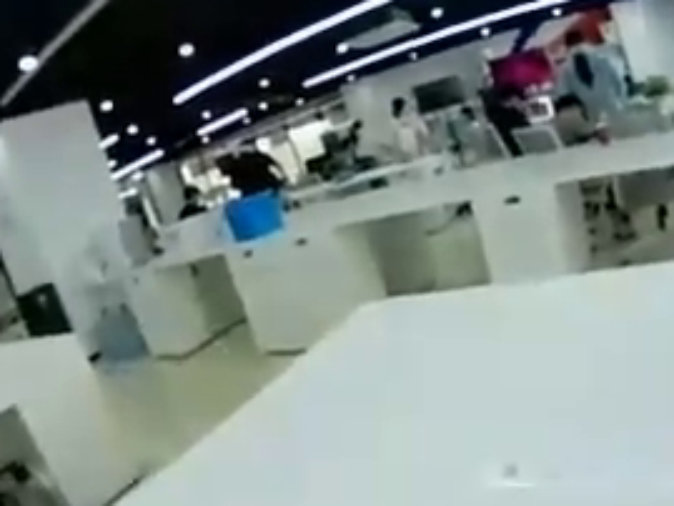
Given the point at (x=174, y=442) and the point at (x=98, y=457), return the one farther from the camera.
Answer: the point at (x=174, y=442)
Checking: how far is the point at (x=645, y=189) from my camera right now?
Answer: about 2.78 m
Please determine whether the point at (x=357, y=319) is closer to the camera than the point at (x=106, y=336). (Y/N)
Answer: Y
